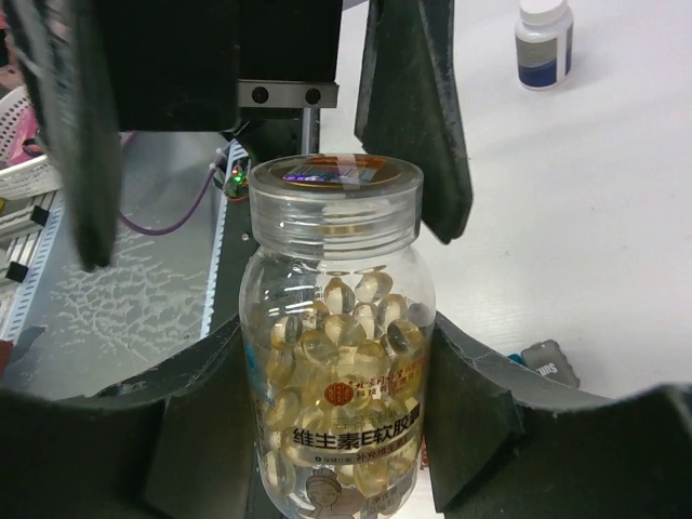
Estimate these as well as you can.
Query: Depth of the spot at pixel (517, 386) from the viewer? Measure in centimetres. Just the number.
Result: 7.5
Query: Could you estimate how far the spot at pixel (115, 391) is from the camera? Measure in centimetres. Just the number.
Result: 7.4
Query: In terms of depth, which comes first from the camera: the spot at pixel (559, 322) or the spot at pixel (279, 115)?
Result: spot at pixel (279, 115)
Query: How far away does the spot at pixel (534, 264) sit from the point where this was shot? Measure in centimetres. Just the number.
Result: 36.2
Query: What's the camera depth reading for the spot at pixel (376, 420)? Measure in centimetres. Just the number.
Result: 9.4
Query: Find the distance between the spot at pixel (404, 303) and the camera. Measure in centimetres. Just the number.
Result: 9.6
